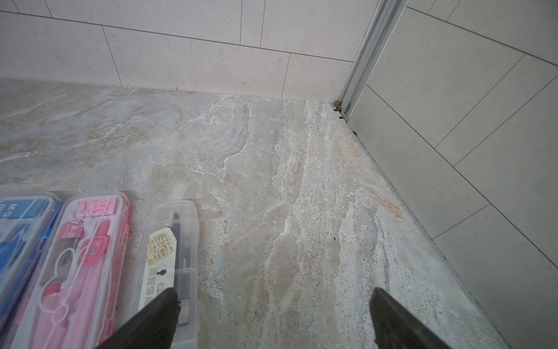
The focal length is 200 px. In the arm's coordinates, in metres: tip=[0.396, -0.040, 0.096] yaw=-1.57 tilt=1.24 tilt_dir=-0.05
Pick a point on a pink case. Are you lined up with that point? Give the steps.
Pink case: pixel (75, 265)
Spot straight below the gripper: (255, 329)
Error right in the image ~ -0.143 m
Error up in the image ~ 0.030 m
Image right, in the arm's axes = (cos(yaw), sin(yaw)) = (cos(-1.57), sin(-1.57)) = (0.001, -1.000)
Image up, in the arm's axes = (-sin(yaw), cos(yaw)) = (1.000, 0.001)
Move = error right * image right + error up * image up = -0.143 * (0.001, -1.000) + 0.030 * (1.000, 0.001) = (0.030, 0.143) m
New position = tip + move = (0.396, -0.040) + (0.030, 0.143) = (0.426, 0.103) m
Distance to move = sqrt(0.030**2 + 0.143**2) = 0.146 m
Lined up (within 0.02 m)? 0.146 >= 0.02, so no
